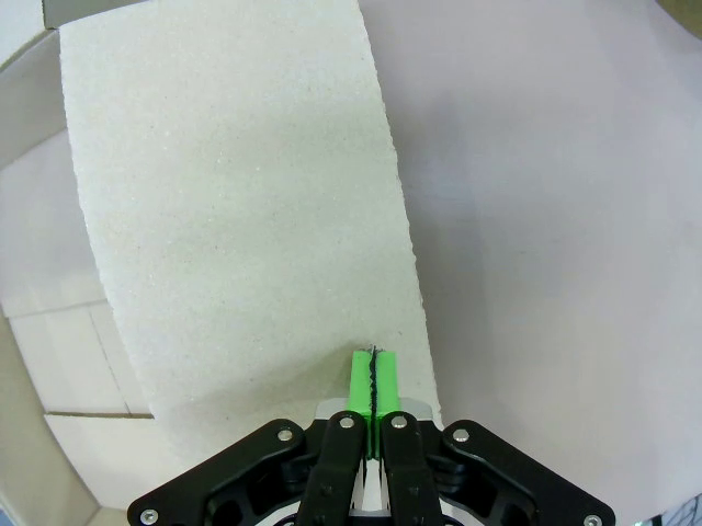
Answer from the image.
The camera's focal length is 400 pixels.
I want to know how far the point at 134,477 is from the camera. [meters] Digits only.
0.282

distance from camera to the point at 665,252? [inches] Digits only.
7.7

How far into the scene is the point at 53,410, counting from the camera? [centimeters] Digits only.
27.8

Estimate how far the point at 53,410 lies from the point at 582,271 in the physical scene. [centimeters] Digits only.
43.9

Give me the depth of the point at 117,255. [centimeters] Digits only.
12.0

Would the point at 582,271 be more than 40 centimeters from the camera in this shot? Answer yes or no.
no

